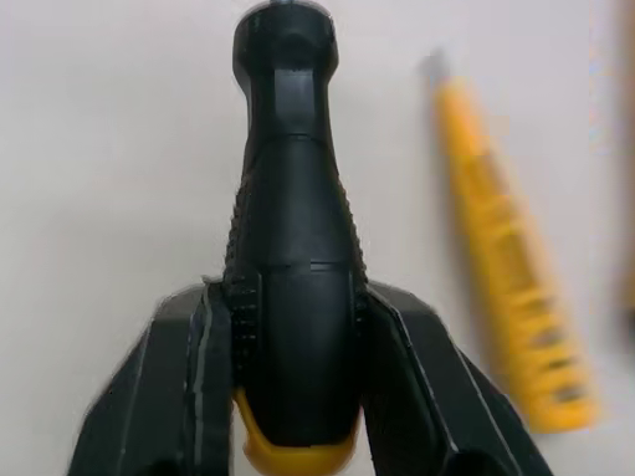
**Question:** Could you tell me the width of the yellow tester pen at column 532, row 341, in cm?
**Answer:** Around 1.8 centimetres across.

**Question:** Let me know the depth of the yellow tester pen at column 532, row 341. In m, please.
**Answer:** The camera is 0.128 metres from the yellow tester pen at column 532, row 341.

